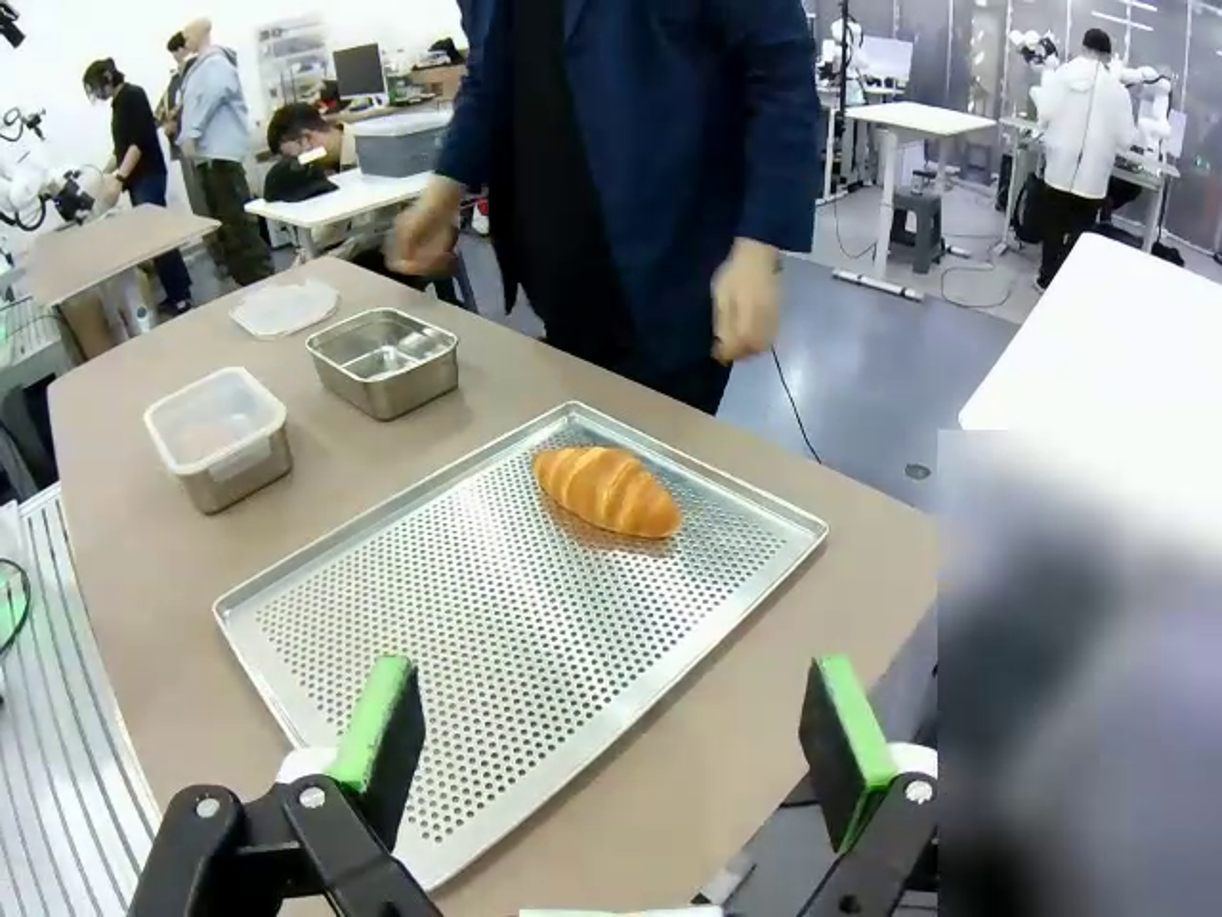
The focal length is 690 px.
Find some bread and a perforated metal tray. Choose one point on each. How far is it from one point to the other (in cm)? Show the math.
Bread: at (604, 486), depth ≈ 54.3 cm
Perforated metal tray: at (548, 629), depth ≈ 47.9 cm
Difference in the image plane ≈ 10.7 cm
Depth difference = 54.3 - 47.9 = 6.4 cm
Straight-line distance = √(difference in the image plane² + depth difference²) = √(10.7² + 6.4²) = 12.5 cm
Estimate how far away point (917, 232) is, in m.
3.451
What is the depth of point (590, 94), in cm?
66.6
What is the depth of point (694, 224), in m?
0.752
